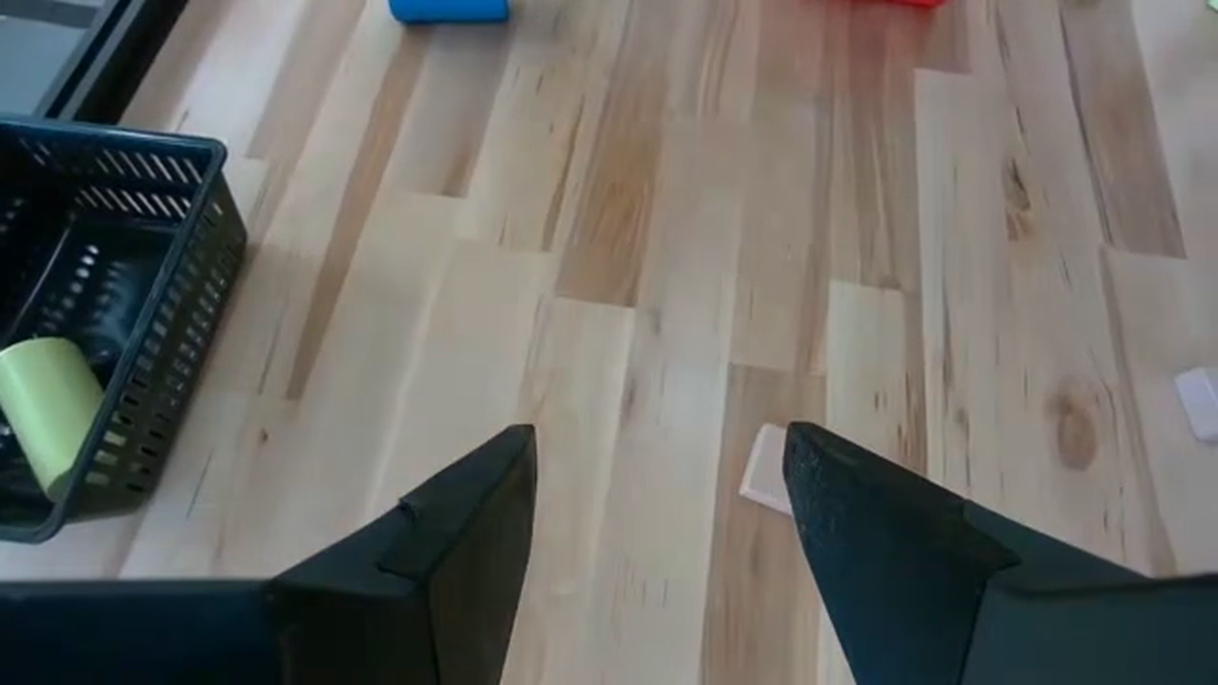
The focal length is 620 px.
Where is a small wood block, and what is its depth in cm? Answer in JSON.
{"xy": [766, 469], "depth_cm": 25.9}
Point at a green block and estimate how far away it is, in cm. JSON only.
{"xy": [48, 408], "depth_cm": 23.1}
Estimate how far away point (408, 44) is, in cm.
34.2
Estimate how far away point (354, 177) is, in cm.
30.7
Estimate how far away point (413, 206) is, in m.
0.302
